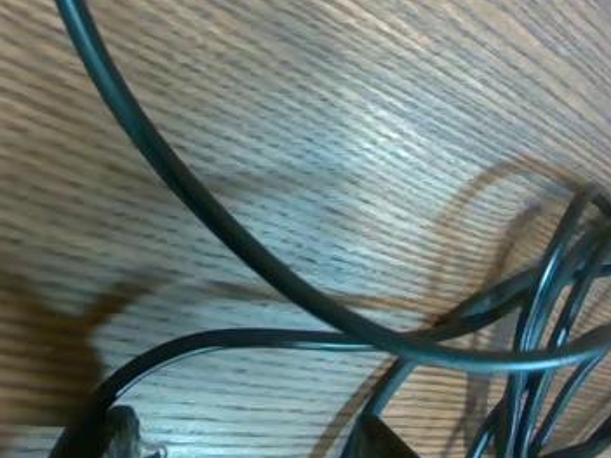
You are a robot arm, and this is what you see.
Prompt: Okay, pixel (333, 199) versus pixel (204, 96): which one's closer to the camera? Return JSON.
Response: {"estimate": "pixel (204, 96)"}

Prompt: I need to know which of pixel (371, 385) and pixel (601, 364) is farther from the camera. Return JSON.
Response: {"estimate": "pixel (601, 364)"}

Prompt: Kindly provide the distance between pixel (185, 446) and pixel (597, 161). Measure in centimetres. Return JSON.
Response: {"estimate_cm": 13.4}

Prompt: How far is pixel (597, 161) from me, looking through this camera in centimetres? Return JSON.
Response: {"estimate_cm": 16.5}

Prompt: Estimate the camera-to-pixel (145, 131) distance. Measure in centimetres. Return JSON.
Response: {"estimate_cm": 8.2}

